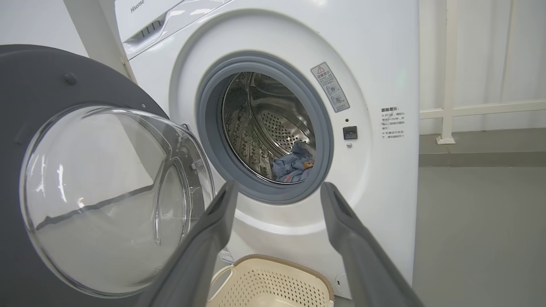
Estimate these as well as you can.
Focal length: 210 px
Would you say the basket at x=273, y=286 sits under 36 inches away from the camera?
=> Yes.
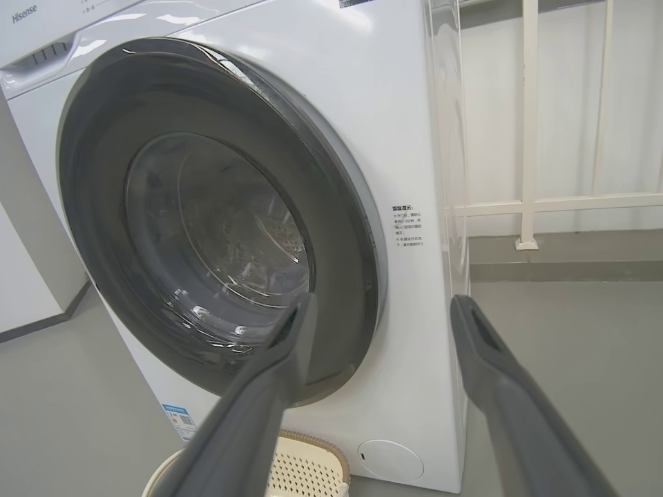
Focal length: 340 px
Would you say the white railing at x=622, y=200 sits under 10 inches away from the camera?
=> No.
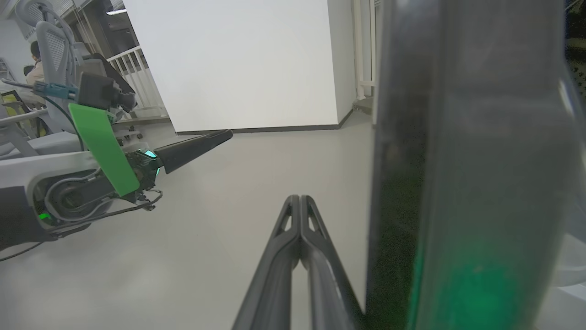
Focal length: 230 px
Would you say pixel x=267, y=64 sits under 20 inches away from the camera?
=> No.
